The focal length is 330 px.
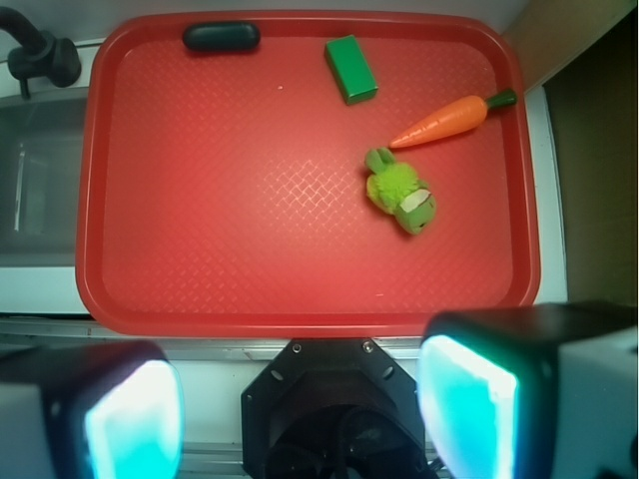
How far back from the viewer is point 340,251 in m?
0.30

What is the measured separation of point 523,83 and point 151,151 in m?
0.36

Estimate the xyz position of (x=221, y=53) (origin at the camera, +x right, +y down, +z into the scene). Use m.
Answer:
(-0.081, -0.188, 0.315)

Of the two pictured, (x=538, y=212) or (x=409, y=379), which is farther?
(x=538, y=212)

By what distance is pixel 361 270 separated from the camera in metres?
0.30

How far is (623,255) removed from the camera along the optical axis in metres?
0.25

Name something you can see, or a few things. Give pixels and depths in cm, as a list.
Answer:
- fuzzy yellow-green plush toy (399,193): 27.5 cm
- red textured plastic tray (101,199): 29.7 cm
- dark green stem cap (501,100): 29.7 cm

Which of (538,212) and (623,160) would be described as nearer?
(623,160)

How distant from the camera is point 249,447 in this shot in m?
0.26

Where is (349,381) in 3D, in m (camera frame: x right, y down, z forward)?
(0.034, 0.100, 0.238)

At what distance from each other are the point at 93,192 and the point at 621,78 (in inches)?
18.40

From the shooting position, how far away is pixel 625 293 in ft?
0.81

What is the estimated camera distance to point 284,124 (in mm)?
309

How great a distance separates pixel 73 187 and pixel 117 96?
9.8cm

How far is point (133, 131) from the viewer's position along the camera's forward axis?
306 mm

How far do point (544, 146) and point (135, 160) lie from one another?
1.324ft

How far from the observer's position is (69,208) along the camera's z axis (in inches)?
11.83
